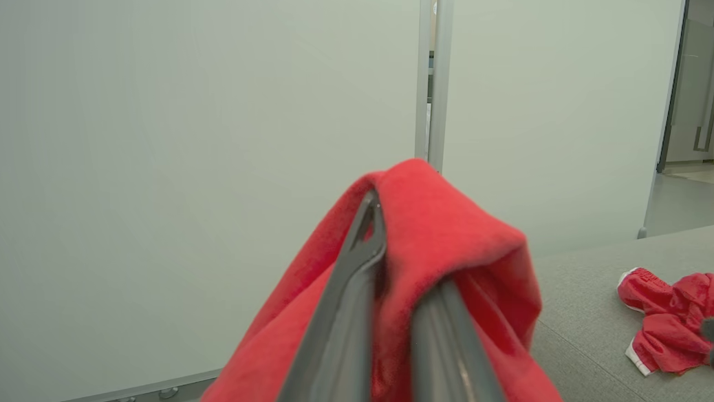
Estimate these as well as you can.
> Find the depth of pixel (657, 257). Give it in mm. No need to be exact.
roughly 642 mm
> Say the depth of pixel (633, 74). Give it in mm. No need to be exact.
roughly 1010 mm
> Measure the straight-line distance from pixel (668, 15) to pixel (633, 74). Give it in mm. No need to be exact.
roughly 265 mm
